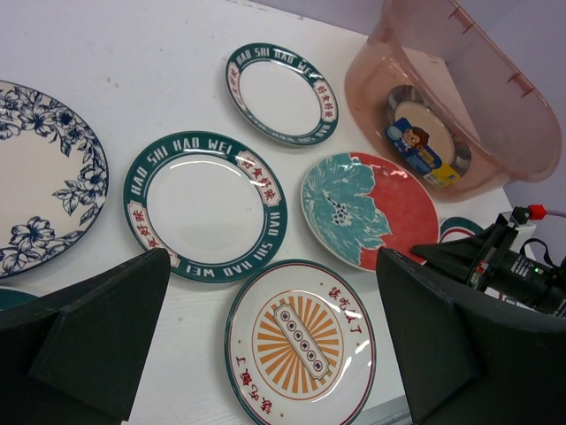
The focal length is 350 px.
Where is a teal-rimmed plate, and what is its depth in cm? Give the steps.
Pixel: (278, 88)
Edges: (237, 49), (326, 138)
Apparent span = √((326 − 237)² + (138 − 49)²) = 126 px
Physical span ≈ 19.7 cm
Depth = focal length × physical span / apparent span = 350 × 19.7 / 126 = 54.7 cm
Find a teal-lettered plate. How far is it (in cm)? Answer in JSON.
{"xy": [11, 297], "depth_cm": 29.6}
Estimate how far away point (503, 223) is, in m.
0.478
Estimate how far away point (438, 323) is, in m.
0.092
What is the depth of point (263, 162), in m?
0.472
